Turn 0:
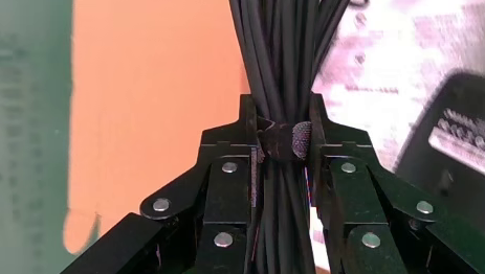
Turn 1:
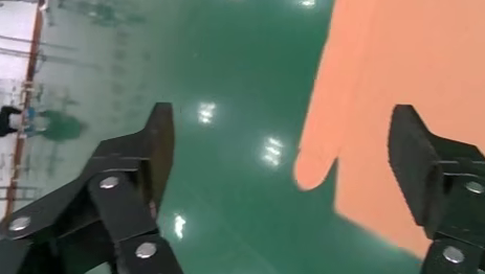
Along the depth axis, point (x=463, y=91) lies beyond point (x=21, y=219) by 224 millimeters.
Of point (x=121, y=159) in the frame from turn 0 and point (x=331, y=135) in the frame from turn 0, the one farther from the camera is point (x=121, y=159) in the frame from turn 0.
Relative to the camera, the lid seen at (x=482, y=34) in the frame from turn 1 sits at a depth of 318 millimeters.
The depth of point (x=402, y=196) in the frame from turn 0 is 115 millimeters.
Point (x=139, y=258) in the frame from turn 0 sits 97 millimeters from the camera.
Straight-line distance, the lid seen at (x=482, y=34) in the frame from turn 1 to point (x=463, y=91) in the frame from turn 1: 44 millimeters.
